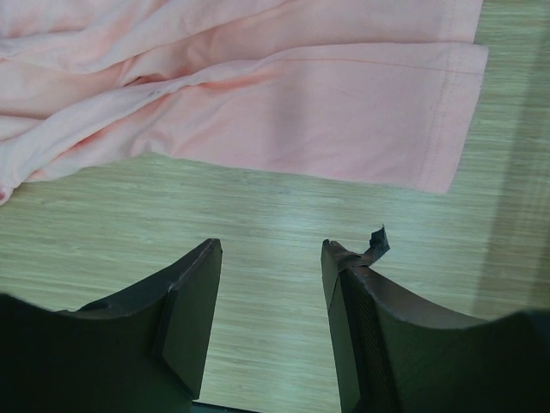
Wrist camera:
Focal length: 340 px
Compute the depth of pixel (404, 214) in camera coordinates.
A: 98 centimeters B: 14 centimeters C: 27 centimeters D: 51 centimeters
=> C
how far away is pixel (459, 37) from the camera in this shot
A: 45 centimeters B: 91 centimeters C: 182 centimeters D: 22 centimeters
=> D
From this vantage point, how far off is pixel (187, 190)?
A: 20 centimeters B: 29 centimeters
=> B
